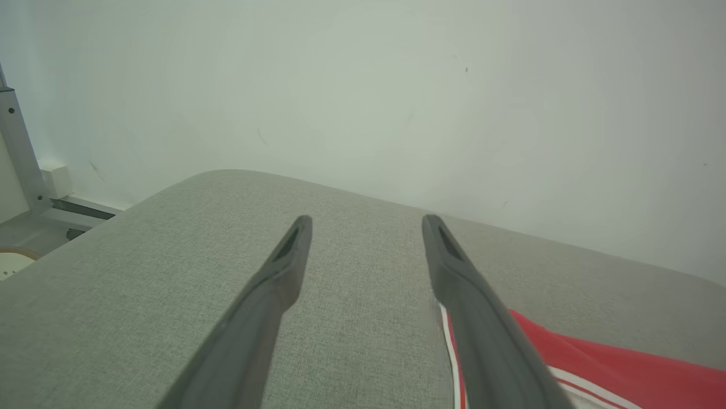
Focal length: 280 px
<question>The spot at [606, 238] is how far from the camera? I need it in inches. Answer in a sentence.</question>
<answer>The distance between the lens and the spot at [606, 238] is 25 inches.</answer>
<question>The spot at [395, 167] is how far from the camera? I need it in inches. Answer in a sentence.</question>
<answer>The distance between the lens and the spot at [395, 167] is 25 inches.</answer>
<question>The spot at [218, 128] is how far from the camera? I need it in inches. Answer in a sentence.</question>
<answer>The distance between the lens and the spot at [218, 128] is 25 inches.</answer>
